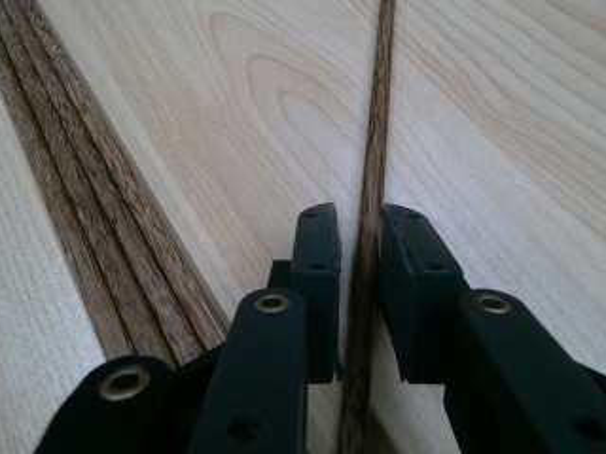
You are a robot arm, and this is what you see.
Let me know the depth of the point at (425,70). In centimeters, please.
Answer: Roughly 14.5 cm
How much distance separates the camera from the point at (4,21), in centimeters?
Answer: Roughly 16.7 cm
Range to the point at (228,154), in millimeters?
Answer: Roughly 132 mm
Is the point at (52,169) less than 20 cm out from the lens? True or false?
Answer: True
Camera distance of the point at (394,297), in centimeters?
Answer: Roughly 8.3 cm
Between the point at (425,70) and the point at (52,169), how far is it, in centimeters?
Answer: Roughly 12.8 cm
